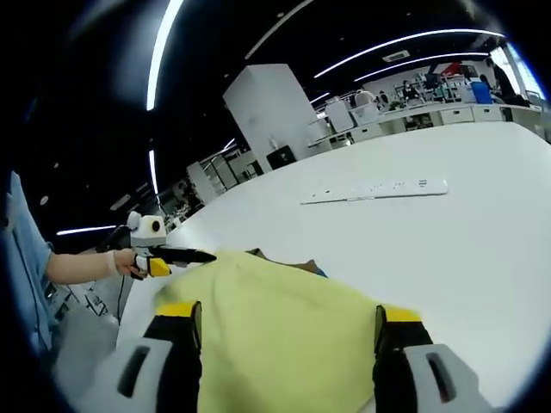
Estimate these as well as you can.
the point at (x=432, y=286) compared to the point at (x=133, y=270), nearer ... The point at (x=432, y=286)
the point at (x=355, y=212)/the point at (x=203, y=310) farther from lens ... The point at (x=355, y=212)
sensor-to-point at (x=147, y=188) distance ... 4574 mm
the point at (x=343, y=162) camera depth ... 540 mm
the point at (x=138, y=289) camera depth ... 444 mm
